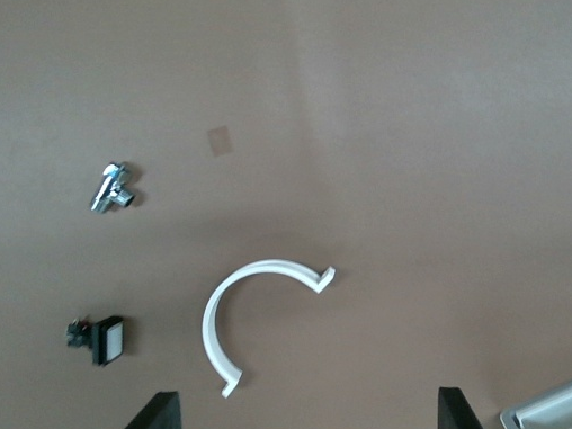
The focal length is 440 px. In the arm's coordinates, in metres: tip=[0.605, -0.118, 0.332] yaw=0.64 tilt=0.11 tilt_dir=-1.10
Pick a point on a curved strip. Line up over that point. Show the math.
Curved strip: pixel (211, 321)
Spot straight below the gripper: (335, 229)
Error right in the picture ≈ -0.148 m
Error up in the picture ≈ -0.104 m
Picture right, in the arm's axes = (cos(yaw), sin(yaw)) = (cos(0.64), sin(0.64)) = (0.802, 0.597)
Picture up, in the arm's axes = (-sin(yaw), cos(yaw)) = (-0.597, 0.802)
Move = error right * picture right + error up * picture up = -0.148 * (0.802, 0.597) + (-0.104) * (-0.597, 0.802) = (-0.057, -0.172) m
Goal = tip + move = (0.605, -0.118) + (-0.057, -0.172) = (0.548, -0.290) m
Length of the move = sqrt((-0.057)^2 + (-0.172)^2) = 0.181 m
Lined up to begin with (within 0.02 m)? 0.181 >= 0.02, so no
